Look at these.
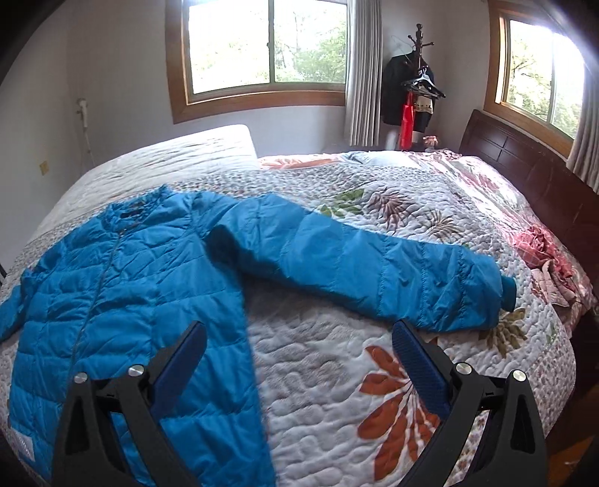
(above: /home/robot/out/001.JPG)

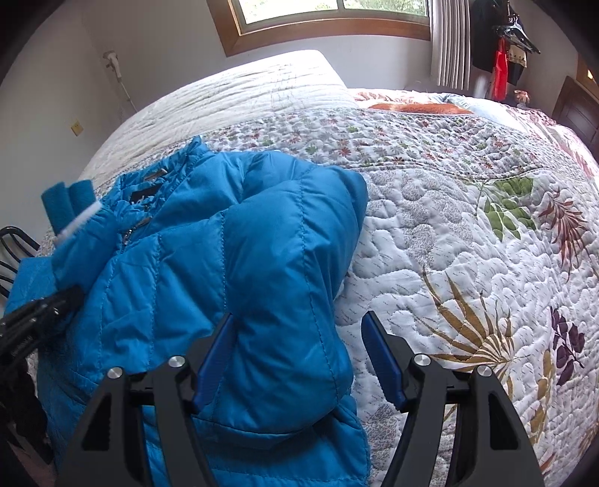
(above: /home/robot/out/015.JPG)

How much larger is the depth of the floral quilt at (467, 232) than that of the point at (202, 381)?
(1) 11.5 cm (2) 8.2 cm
(2)
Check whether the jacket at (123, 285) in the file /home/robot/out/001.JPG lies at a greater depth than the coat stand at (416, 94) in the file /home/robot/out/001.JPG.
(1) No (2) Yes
(1)
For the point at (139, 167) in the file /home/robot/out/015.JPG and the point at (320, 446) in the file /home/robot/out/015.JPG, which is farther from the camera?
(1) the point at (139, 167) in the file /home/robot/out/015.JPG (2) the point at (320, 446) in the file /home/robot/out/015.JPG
(1)
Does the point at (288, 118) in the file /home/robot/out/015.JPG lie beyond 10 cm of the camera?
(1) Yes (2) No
(1)
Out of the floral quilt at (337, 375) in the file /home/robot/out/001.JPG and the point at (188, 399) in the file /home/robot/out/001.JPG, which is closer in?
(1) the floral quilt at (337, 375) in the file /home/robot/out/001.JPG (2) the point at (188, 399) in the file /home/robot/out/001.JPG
(2)
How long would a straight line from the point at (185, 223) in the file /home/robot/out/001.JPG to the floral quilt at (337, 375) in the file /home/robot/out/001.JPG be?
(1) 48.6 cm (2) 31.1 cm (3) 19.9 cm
(2)
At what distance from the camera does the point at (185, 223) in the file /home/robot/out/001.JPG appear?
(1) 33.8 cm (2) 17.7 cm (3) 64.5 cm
(1)
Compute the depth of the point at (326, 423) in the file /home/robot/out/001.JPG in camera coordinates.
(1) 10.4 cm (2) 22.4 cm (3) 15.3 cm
(3)
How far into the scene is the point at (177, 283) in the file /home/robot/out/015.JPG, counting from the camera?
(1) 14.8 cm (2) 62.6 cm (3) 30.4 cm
(1)
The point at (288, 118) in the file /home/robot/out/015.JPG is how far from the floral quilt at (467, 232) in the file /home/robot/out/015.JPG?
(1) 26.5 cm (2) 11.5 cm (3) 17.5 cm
(1)
